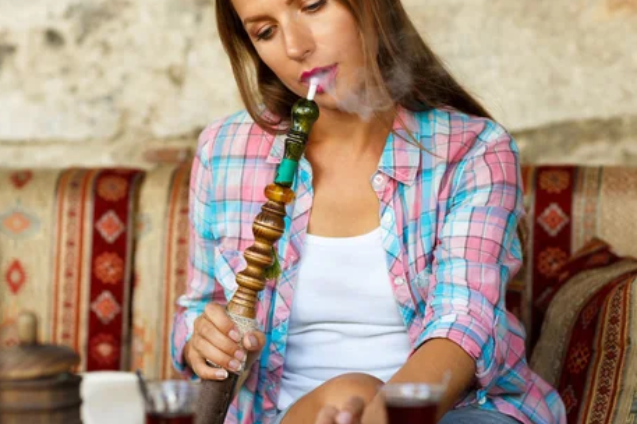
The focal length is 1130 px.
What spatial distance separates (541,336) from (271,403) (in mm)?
703

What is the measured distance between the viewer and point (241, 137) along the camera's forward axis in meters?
2.19

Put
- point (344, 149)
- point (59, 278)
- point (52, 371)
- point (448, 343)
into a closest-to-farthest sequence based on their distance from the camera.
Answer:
point (52, 371), point (448, 343), point (344, 149), point (59, 278)

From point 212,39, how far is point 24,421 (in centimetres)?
206

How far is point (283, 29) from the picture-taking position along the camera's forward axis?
1.94m

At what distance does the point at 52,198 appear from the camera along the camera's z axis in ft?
9.09

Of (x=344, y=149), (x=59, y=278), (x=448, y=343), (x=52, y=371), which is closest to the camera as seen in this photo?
(x=52, y=371)

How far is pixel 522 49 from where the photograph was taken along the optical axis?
295 centimetres

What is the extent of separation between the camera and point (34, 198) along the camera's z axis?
2.78 m

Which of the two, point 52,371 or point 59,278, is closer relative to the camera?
point 52,371

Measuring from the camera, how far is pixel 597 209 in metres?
2.59

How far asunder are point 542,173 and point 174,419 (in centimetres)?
162

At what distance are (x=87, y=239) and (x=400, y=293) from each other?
1.06m

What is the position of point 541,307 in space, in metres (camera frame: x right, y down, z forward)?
(0.50, 0.21, 2.52)

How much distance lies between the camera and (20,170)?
112 inches

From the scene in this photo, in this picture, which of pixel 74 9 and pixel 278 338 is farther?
pixel 74 9

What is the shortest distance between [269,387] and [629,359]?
708 millimetres

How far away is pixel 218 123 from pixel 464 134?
19.7 inches

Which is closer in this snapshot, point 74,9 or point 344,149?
point 344,149

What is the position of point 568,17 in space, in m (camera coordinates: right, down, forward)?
(0.65, -0.51, 2.93)

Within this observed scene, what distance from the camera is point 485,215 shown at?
76.5 inches

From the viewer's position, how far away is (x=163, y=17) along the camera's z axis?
3137 millimetres

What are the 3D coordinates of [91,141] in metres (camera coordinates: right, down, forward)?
(-0.63, -0.20, 3.17)
